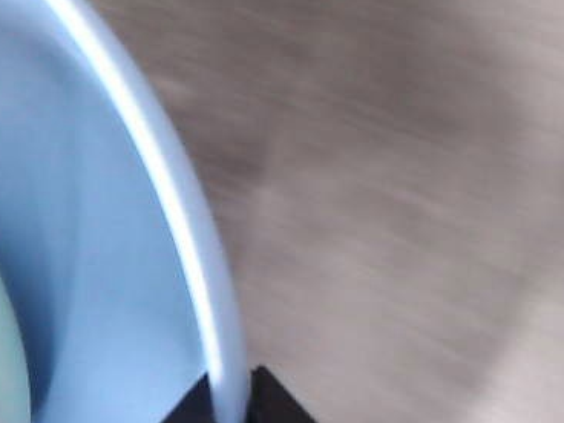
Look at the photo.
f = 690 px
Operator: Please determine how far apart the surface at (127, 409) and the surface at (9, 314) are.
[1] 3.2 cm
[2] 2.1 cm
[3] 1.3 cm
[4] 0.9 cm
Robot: [1] 3.2 cm
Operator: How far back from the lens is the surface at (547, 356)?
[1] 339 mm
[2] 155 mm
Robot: [2] 155 mm
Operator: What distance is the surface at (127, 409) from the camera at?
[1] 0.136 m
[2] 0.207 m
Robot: [1] 0.136 m
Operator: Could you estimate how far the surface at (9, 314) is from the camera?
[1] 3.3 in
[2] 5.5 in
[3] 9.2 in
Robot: [2] 5.5 in
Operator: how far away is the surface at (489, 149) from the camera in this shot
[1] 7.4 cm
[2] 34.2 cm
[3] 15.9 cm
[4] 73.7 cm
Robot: [3] 15.9 cm
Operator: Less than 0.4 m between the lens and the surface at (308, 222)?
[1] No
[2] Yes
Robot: [2] Yes
